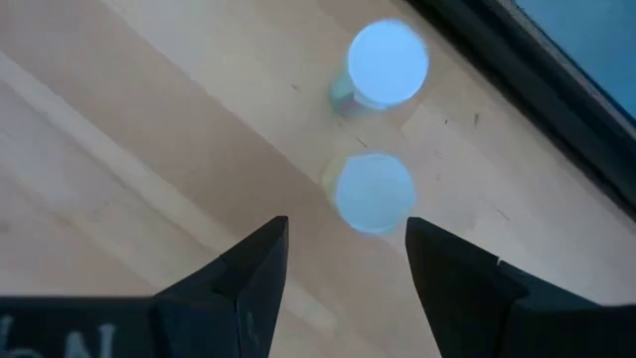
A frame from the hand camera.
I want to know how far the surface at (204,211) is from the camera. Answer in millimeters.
About 160mm
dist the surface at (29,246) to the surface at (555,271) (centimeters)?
About 27.8cm
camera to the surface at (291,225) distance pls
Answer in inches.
About 6.5in
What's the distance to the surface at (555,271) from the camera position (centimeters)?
About 18.1cm
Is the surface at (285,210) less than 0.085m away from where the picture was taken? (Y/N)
N
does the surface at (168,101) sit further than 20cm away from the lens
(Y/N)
N
